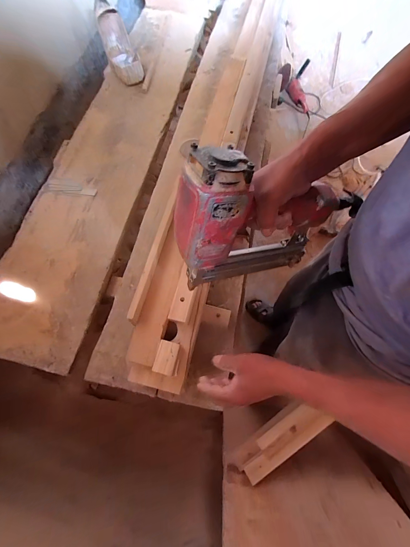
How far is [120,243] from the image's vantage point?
0.71m

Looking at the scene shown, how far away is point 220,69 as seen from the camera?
942 mm

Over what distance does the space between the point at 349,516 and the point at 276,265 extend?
2.084ft

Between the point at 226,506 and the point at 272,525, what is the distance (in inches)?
3.82

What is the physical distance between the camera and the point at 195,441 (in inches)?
39.57

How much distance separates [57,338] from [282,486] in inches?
26.12

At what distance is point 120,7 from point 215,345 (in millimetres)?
1478

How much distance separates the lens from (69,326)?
0.60 meters

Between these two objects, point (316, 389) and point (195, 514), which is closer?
point (316, 389)

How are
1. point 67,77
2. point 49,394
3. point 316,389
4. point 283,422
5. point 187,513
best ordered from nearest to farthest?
point 316,389
point 283,422
point 187,513
point 67,77
point 49,394

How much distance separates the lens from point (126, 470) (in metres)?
0.82

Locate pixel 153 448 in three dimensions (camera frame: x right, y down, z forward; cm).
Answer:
(-20.1, 67.8, 95.2)

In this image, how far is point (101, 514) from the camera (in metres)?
0.63

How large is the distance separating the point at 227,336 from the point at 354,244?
1.229ft

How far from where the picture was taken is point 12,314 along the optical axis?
61.5 centimetres

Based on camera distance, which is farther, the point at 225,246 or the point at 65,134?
the point at 65,134

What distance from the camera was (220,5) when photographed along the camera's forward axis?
1.06m

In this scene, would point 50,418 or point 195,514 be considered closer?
point 195,514

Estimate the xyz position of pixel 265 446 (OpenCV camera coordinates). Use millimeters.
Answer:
(146, 419, 594)

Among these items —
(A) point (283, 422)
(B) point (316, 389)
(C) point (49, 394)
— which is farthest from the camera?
(C) point (49, 394)

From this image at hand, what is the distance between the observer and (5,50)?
65.5cm

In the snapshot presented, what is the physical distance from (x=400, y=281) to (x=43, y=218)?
0.84 m

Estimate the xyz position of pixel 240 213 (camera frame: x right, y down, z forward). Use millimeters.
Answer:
(43, -73, 298)
